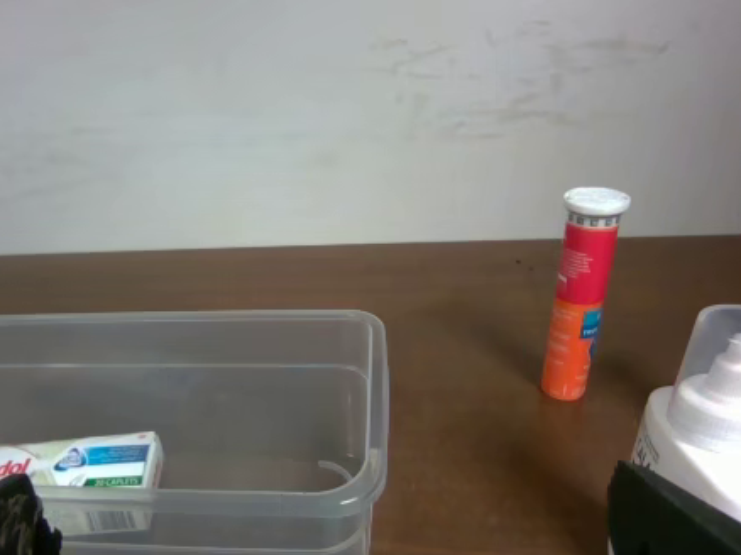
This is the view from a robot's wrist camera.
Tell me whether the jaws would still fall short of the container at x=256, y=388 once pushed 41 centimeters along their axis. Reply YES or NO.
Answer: NO
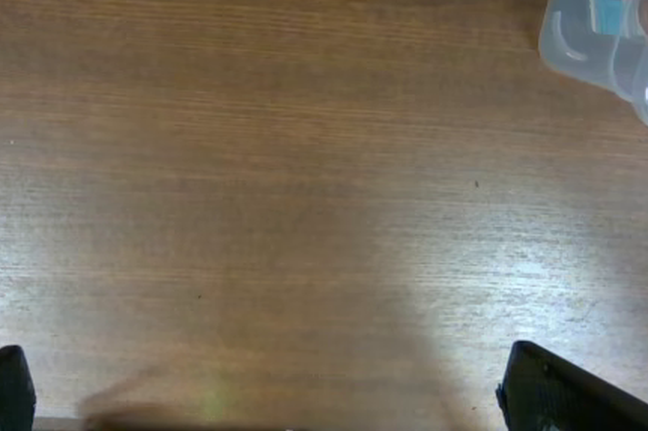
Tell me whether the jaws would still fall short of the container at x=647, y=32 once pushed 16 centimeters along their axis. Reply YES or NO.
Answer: NO
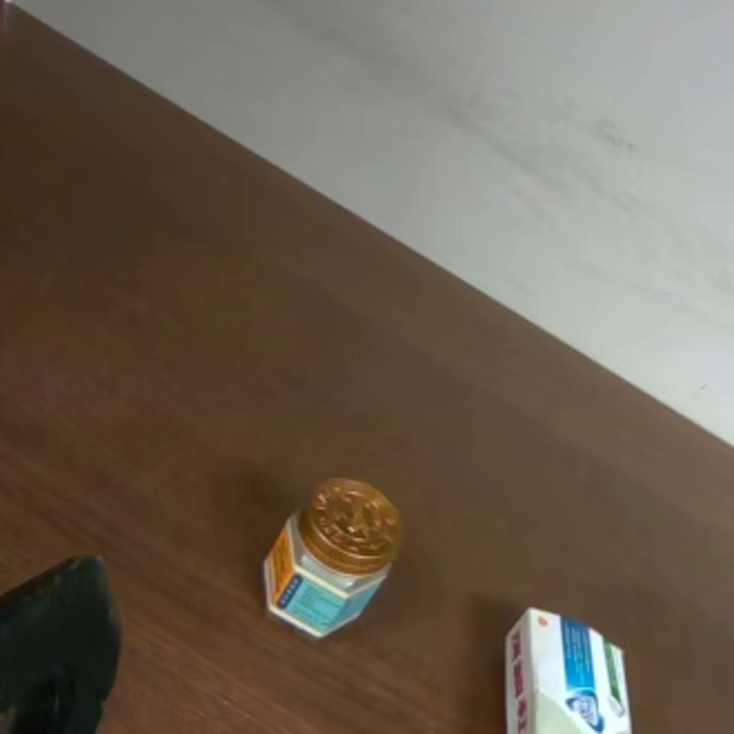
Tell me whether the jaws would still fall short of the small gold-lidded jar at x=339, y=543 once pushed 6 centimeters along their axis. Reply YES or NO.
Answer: YES
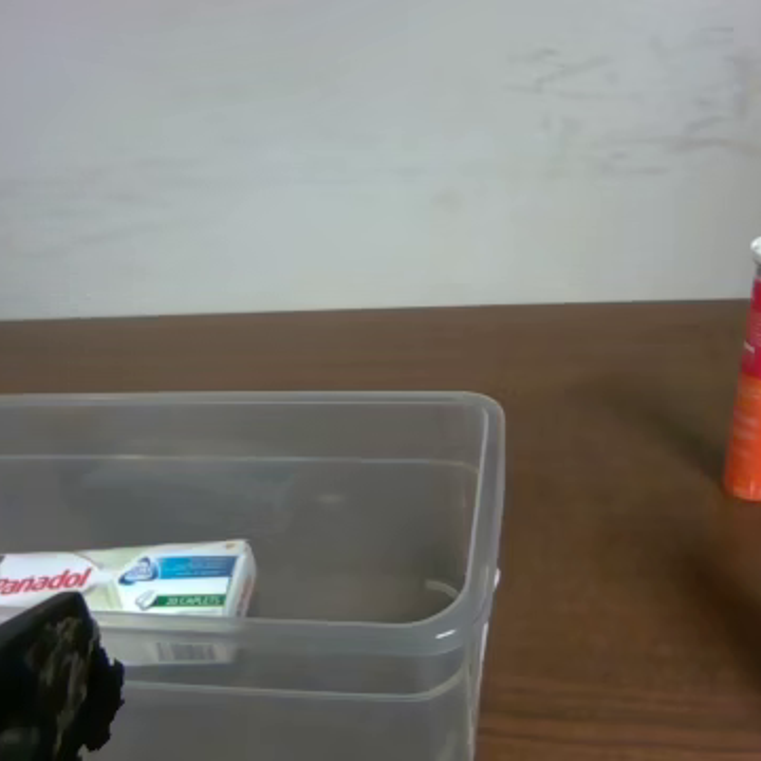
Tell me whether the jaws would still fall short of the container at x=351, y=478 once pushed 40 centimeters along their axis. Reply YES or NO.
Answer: NO
